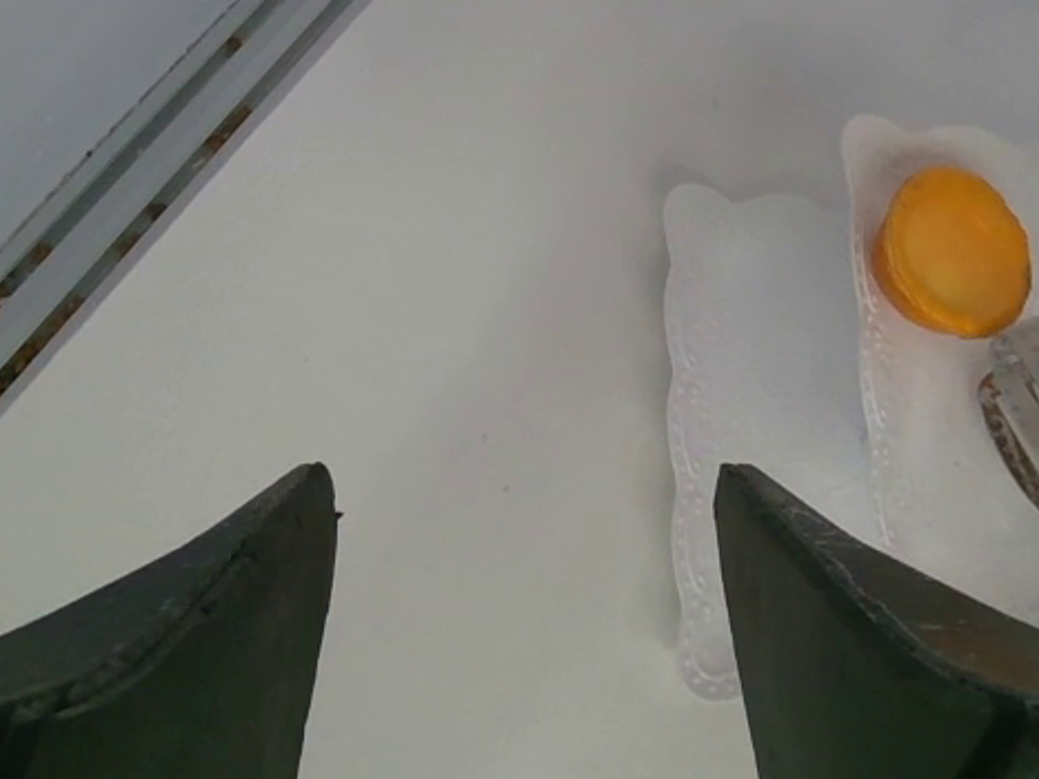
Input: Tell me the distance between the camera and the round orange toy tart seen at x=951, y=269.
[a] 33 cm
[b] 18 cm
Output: a
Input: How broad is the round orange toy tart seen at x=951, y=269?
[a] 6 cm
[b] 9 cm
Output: a
